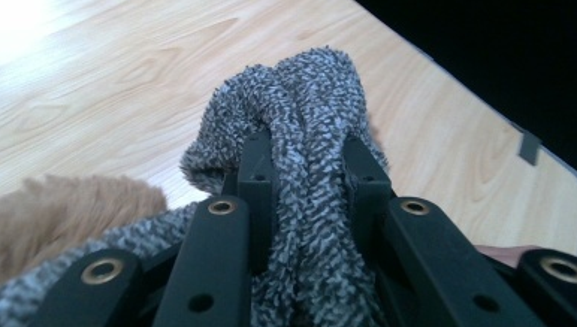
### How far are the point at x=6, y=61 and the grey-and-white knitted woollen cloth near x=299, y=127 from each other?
23.8 centimeters

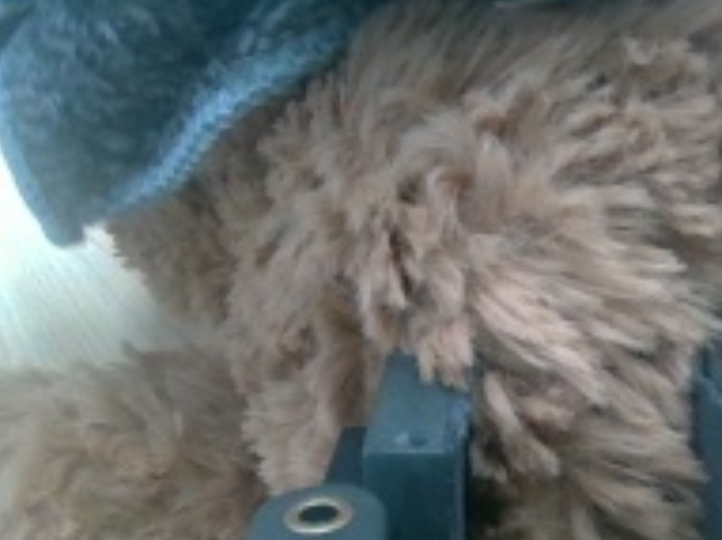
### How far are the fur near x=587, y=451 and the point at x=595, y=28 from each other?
4.6 centimeters

